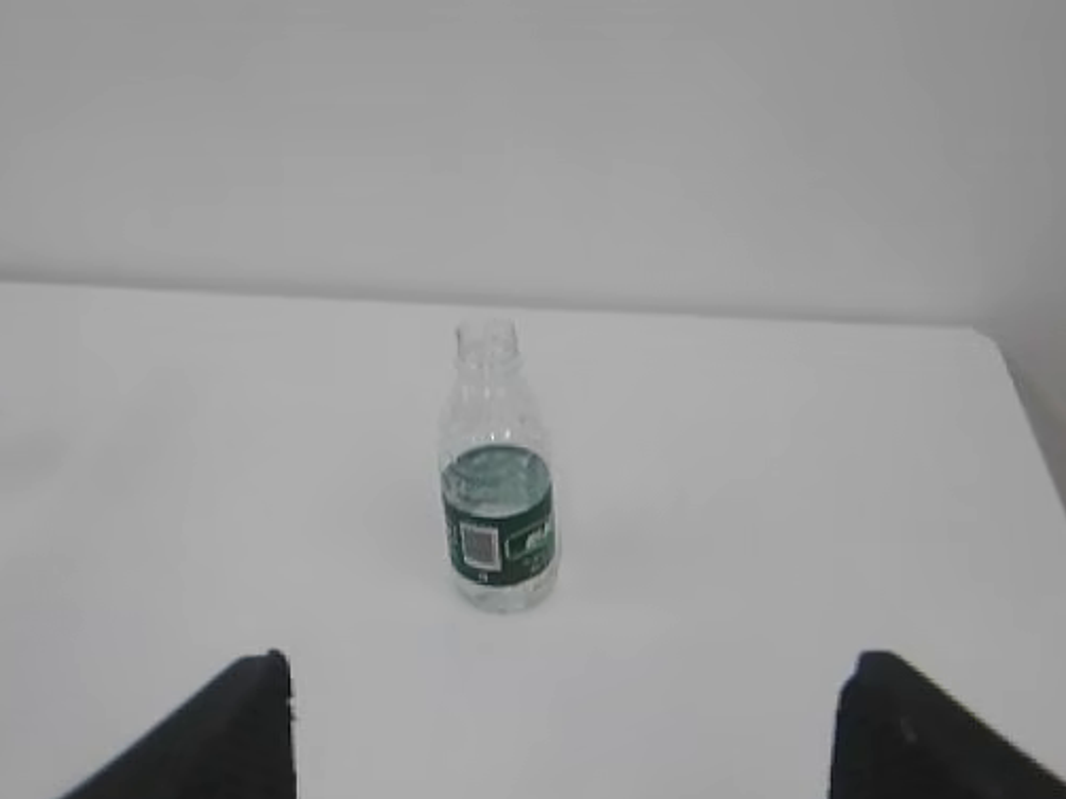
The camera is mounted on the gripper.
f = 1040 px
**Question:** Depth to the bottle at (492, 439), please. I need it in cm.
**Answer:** About 51.8 cm

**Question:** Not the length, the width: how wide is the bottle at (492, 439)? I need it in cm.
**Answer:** About 5.4 cm

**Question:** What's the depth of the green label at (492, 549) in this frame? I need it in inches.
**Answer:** About 21.3 in

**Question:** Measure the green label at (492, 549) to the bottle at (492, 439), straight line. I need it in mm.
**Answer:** About 61 mm

